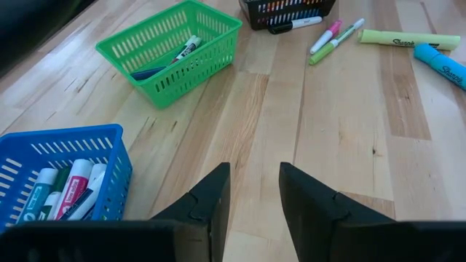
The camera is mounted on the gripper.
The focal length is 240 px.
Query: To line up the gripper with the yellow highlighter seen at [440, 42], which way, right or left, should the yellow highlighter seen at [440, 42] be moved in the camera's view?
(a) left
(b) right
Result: a
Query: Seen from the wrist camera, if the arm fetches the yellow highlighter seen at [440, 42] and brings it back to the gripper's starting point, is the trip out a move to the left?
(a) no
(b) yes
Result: a
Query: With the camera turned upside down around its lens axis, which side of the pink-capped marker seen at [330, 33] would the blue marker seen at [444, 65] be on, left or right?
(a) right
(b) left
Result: b
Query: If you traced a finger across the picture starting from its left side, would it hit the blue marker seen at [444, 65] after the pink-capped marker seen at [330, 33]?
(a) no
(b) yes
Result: b
